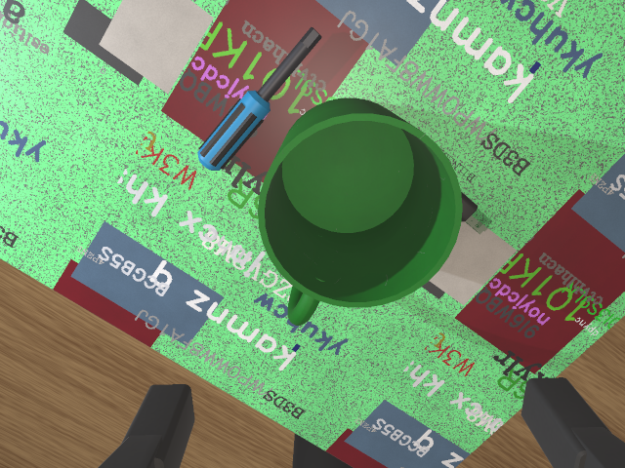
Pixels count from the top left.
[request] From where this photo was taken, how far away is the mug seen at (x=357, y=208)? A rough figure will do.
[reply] Approximately 31 cm
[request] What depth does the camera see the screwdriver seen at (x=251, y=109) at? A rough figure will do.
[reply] Approximately 27 cm
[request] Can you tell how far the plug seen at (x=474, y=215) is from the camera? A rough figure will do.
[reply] Approximately 30 cm
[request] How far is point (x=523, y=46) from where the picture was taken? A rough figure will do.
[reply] Approximately 28 cm
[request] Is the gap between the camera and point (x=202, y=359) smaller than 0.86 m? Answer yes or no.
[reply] Yes
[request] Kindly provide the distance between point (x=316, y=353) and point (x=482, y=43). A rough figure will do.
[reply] Approximately 24 cm
